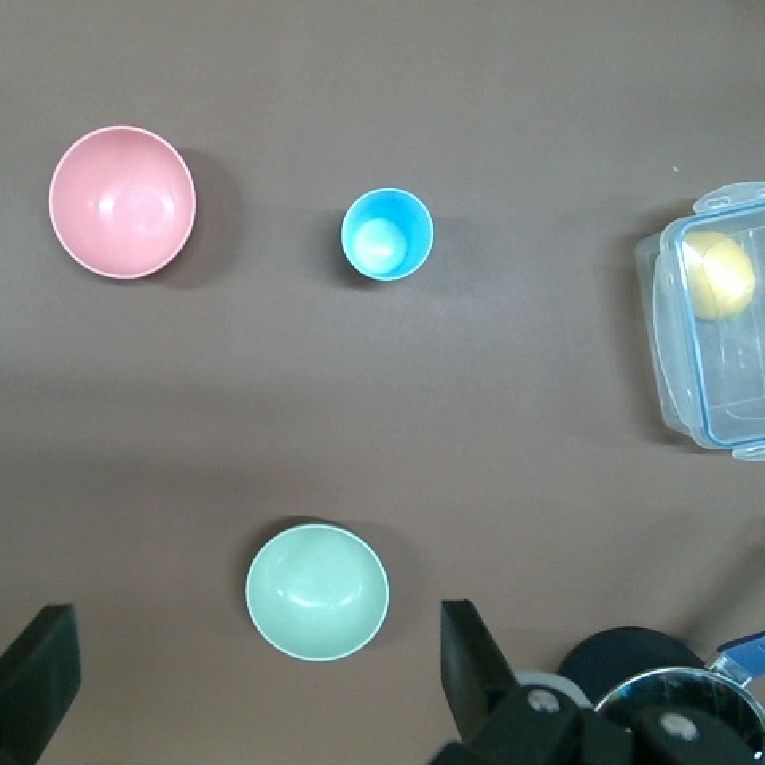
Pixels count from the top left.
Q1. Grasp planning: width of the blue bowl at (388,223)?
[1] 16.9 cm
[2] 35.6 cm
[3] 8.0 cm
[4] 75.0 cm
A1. [3]

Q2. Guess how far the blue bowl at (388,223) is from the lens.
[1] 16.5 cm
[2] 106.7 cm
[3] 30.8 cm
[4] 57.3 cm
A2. [4]

